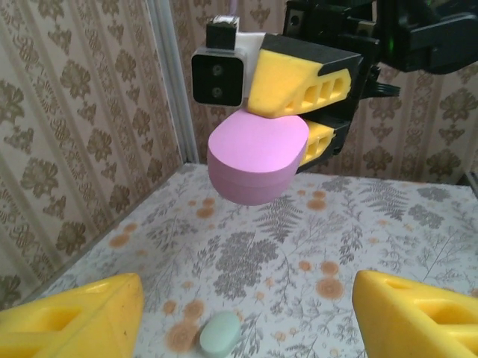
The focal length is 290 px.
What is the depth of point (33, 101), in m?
0.482
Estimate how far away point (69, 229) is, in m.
0.563
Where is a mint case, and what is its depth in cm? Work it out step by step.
Location: (218, 333)
Edge pixels: (206, 322), (235, 345)
Size in the image = √((235 - 206)² + (345 - 322)²) = 37 px
Actual size ≈ 4.5 cm
Distance from the camera = focal length · actual size / size in the image = 290 · 4.5 / 37 = 35.3 cm
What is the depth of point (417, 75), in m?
0.601
